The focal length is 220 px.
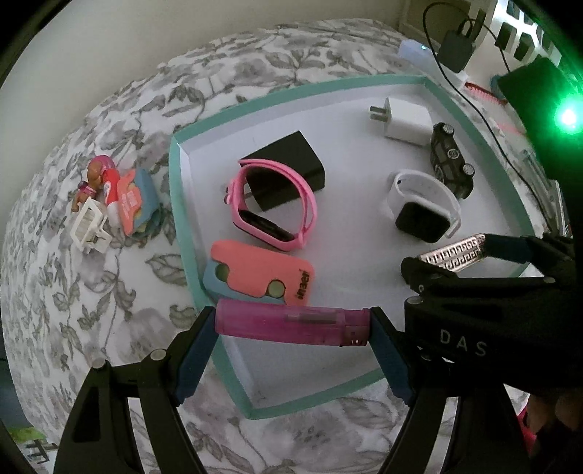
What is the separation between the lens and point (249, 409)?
11.5 centimetres

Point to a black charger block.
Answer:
(288, 161)

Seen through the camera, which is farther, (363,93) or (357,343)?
(363,93)

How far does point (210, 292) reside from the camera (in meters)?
0.140

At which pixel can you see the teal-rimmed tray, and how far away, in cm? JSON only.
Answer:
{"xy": [182, 204], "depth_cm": 15.3}

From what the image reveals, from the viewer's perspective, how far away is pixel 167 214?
0.584 feet

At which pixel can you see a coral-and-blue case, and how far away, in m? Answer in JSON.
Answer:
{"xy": [262, 275], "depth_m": 0.136}

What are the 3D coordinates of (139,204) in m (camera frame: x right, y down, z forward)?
(-0.134, -0.041, 0.163)

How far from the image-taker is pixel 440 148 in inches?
5.73

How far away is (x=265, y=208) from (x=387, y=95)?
0.642 ft

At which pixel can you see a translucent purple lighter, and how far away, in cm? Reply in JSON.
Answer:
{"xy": [292, 325], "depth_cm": 10.6}

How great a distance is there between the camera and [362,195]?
16.5 centimetres

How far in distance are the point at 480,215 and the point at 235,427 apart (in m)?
0.281

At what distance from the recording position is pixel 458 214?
0.127 m

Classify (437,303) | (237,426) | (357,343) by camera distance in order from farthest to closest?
(237,426)
(357,343)
(437,303)

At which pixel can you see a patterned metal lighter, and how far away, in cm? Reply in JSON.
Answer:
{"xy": [452, 253], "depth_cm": 13.5}

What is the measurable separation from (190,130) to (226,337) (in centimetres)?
17.6

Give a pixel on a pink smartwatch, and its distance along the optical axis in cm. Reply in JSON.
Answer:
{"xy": [272, 208], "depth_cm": 16.6}

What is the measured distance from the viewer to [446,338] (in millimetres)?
63

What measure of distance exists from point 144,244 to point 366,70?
32.8cm

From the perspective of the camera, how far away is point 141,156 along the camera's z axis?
199 millimetres

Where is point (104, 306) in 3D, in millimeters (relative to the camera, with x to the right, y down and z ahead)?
(-187, 56, 162)
